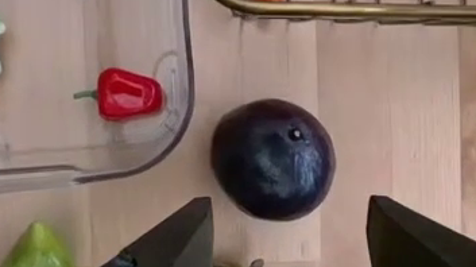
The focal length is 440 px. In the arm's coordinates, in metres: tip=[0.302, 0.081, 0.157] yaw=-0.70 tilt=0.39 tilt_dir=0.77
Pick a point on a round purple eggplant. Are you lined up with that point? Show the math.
Round purple eggplant: at (274, 158)
Spot straight below the gripper: (256, 197)
Offset right in the picture ≈ 0.009 m
Offset up in the picture ≈ 0.021 m
Picture right, in the arm's axes = (cos(yaw), sin(yaw)) = (cos(-0.70), sin(-0.70)) = (0.765, -0.644)
Picture up, in the arm's axes = (-sin(yaw), cos(yaw)) = (0.644, 0.765)
Move = offset right · picture right + offset up · picture up = 0.009 · (0.765, -0.644) + 0.021 · (0.644, 0.765) = (0.020, 0.010) m
Target = tip + move = (0.302, 0.081) + (0.020, 0.010) = (0.322, 0.091) m
Distance to move = √(0.020² + 0.010²) = 0.022 m
Lined up (within 0.02 m)? 0.022 ≥ 0.02, so no
